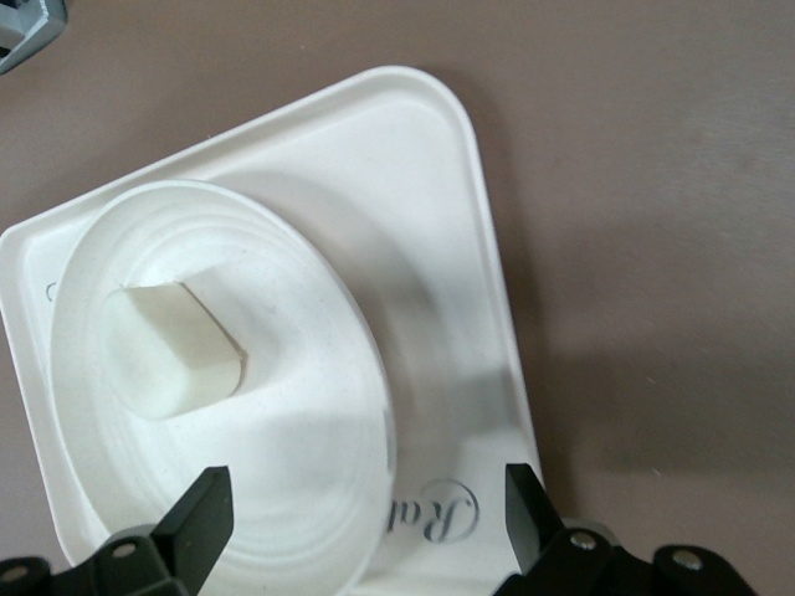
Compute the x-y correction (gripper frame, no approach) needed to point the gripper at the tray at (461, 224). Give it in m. 0.033 right, 0.085 up
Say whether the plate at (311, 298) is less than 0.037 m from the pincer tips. No.
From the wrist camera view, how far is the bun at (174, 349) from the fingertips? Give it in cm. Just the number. 10.3
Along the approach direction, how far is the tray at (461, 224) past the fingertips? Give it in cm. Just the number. 2.2
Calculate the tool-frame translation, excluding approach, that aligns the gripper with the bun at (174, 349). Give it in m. 0.086 left, 0.033 up
